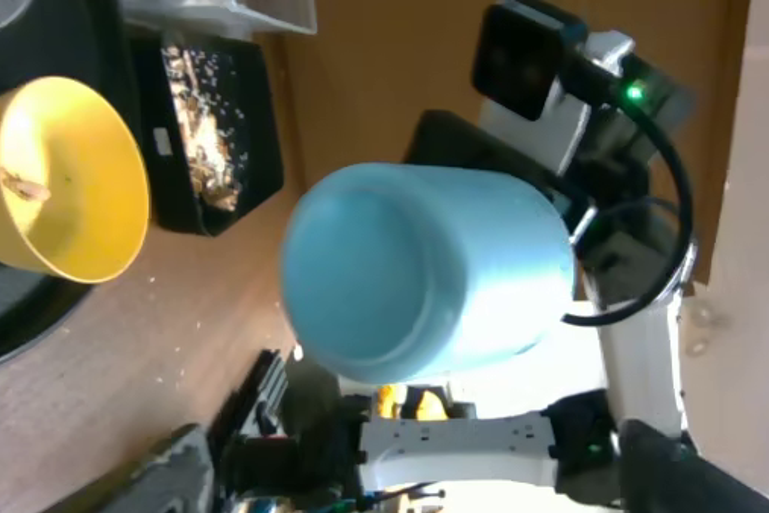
what's the forward distance to the bowl seen at (x=41, y=166) from the fingertips along the approach axis
Answer in cm.
24.3cm
Lateral shift needed to align the end effector with the bowl seen at (x=41, y=166)? Answer in cm.
Left: 24.2cm
